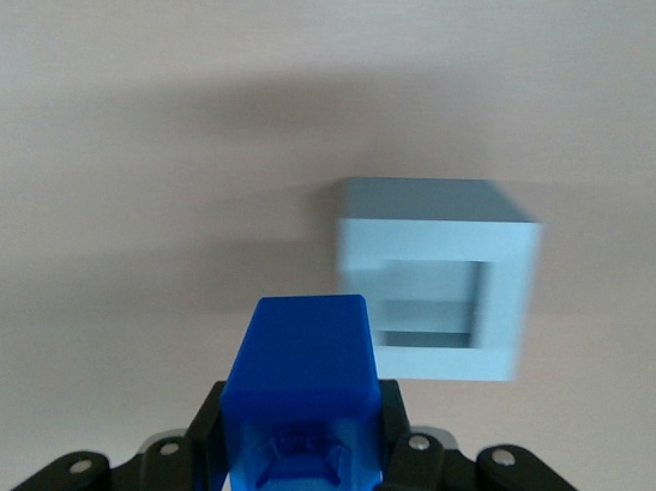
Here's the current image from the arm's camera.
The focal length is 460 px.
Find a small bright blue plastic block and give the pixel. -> x=300, y=379
